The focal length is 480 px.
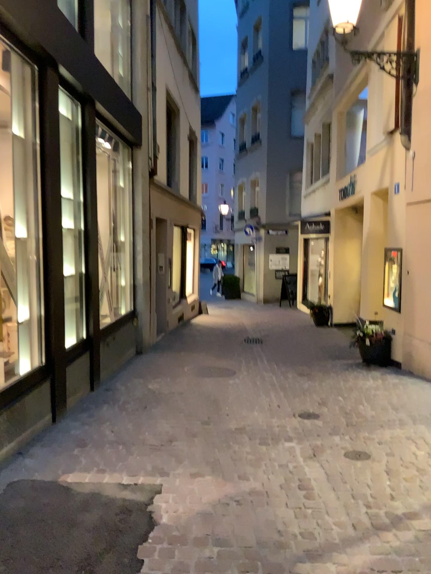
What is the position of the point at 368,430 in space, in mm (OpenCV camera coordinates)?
(1280, 1250, 3967)

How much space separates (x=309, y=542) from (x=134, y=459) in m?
1.43

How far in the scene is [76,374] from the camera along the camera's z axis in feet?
15.8

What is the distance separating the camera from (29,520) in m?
2.49

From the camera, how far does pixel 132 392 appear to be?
4926mm

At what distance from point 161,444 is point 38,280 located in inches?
65.4

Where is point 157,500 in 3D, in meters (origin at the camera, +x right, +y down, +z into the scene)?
(-0.33, 1.27, 2.75)

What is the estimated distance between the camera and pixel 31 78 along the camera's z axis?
12.3 ft

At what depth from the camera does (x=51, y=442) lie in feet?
11.7

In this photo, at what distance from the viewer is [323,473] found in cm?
318

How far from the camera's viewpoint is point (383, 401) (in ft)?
14.9

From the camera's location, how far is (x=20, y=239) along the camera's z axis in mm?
3875

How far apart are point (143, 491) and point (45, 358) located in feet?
5.42

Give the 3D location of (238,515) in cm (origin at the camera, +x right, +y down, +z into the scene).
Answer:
(13, 129, 261)

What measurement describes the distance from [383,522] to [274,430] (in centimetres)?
146

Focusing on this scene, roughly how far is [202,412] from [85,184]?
2.63 metres

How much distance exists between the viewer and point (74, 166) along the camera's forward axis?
4707 mm
